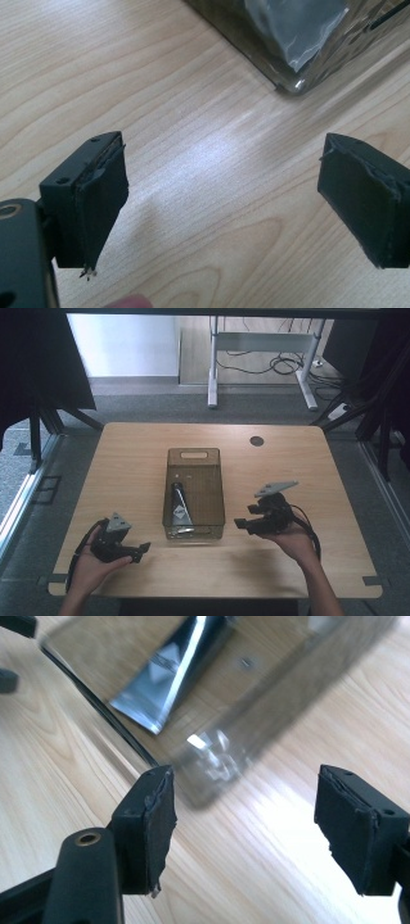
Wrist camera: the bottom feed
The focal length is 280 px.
Depth comparison of the surface at (87,770) and the bin located at (282,693): the farther is the surface at (87,770).
Comparing how far the packet located at (171,670) and the surface at (284,706) are from the camera, the farther is the packet located at (171,670).
Measured point to point, the packet located at (171,670) and the bin located at (282,693) are 0.106 metres apart.
From the viewpoint of this photo, the surface at (87,776) is 0.239 metres away.
The distance of the surface at (231,849) from the surface at (87,776) is about 0.136 metres.
The surface at (303,829) is at a depth of 0.184 metres.
The z-distance from the camera to the surface at (333,751) is 0.203 metres.
